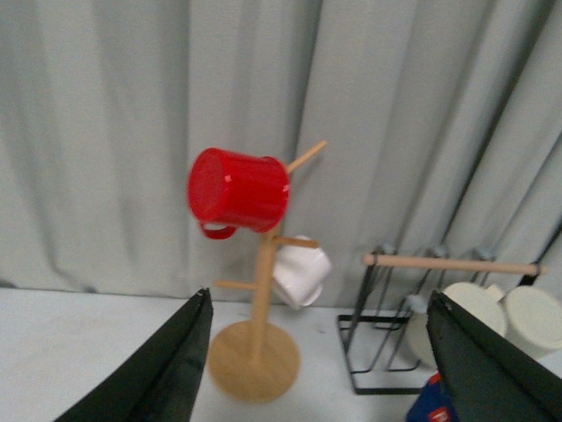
Depth ordering question: the point at [471, 46] in front of the point at [196, 326] relative to the camera?
nope

Which is more close to camera, the point at [449, 288] or the point at [320, 243]? Tell me briefly.
The point at [449, 288].

Tell me how far into the scene the point at [391, 166] sits, measured from the camera. No need to be exact. Tell me briefly.
Maybe 44 cm.

